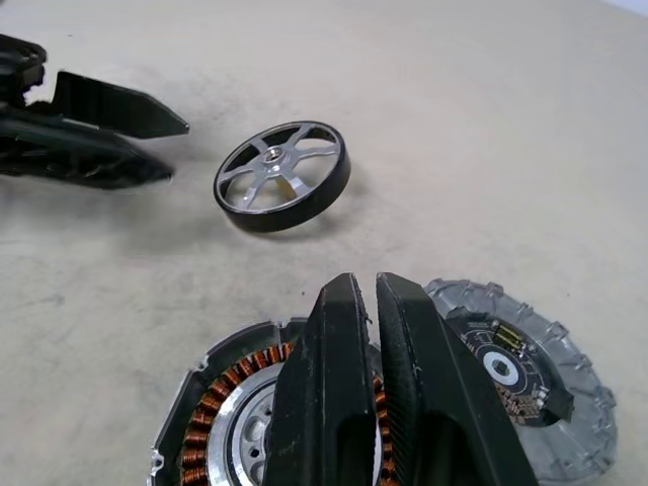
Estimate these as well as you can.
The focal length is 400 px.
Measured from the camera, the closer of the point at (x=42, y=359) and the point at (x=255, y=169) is the point at (x=42, y=359).
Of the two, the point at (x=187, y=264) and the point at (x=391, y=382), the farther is the point at (x=187, y=264).
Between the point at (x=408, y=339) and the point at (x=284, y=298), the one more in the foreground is the point at (x=408, y=339).
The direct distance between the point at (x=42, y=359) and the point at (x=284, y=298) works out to ten centimetres.
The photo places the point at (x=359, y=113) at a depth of twenty-nine centimetres.
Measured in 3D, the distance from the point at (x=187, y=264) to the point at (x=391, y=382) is fourteen centimetres.
